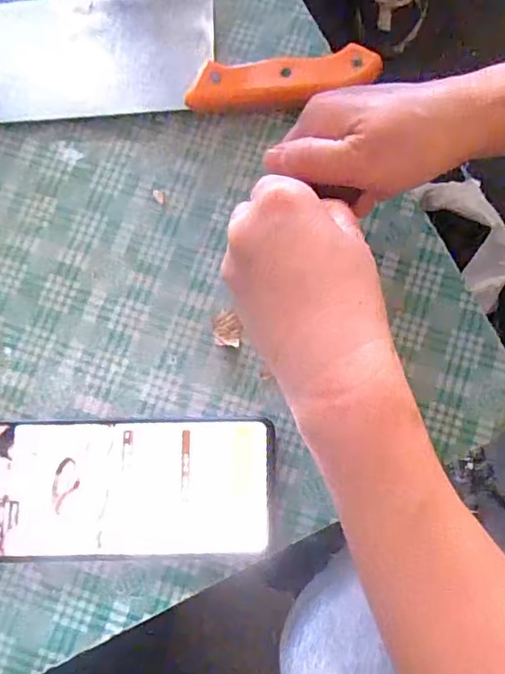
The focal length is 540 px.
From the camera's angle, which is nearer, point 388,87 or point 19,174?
point 388,87

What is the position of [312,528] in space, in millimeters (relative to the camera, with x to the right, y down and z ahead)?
(36, 111, 302)

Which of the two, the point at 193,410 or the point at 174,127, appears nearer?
the point at 193,410

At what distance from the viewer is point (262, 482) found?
310 mm

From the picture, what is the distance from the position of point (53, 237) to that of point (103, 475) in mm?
155

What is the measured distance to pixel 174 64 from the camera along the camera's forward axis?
0.386m

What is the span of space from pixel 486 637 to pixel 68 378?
0.853 feet

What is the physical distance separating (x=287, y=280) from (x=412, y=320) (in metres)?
0.138

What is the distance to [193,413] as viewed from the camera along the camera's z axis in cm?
31.8

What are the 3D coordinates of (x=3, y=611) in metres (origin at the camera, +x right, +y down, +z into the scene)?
(-0.136, 0.154, 0.307)

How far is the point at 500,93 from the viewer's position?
0.850 feet

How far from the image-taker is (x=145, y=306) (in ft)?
1.143

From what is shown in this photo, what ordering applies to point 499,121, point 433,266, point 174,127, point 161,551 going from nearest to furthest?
1. point 499,121
2. point 161,551
3. point 433,266
4. point 174,127

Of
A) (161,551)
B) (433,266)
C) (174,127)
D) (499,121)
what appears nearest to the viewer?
(499,121)

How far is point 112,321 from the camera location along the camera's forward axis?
1.138 feet

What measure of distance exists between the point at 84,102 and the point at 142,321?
15.5 centimetres

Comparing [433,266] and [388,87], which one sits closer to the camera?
[388,87]

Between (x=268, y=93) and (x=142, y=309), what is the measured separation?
0.162 m

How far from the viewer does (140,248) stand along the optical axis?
36.0 centimetres

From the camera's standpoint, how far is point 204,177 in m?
0.369

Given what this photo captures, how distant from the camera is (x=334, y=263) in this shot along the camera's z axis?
22.0cm

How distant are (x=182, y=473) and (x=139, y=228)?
0.158 metres

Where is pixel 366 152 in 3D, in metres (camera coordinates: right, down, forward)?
(0.057, -0.087, 0.264)
